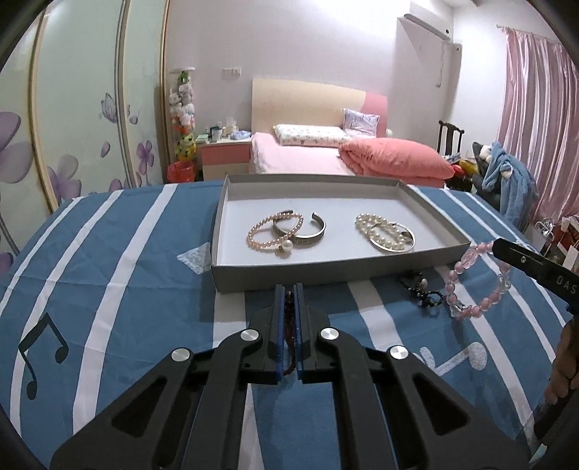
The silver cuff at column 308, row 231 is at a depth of 29 cm.
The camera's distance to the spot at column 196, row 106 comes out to 176 cm.
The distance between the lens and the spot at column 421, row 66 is 181 cm.
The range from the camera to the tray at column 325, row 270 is 20 cm.
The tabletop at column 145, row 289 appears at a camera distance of 19 cm.
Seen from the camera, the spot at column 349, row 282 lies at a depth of 22 cm.
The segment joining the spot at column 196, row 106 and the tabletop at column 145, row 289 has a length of 217 cm.
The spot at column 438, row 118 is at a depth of 226 cm.
